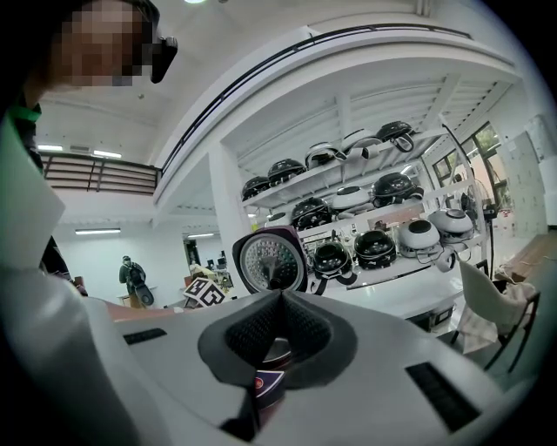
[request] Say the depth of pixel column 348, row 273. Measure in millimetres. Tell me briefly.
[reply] The range from the camera to pixel column 348, row 273 is 884 millimetres.
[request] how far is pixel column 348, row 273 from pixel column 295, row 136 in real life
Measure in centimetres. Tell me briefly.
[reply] Taking depth into account, pixel column 295, row 136 and pixel column 348, row 273 are 202.9 centimetres apart.
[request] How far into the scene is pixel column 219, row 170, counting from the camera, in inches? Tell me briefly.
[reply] From the lens, pixel column 219, row 170 is about 48.9 inches away.
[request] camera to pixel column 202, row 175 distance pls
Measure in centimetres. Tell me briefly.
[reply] The distance between the lens and pixel column 202, row 175 is 177.6 centimetres.
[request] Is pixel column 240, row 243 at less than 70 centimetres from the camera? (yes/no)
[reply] Yes.
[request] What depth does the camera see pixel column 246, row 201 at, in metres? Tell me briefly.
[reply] Looking through the camera, pixel column 246, row 201 is about 1.225 metres away.
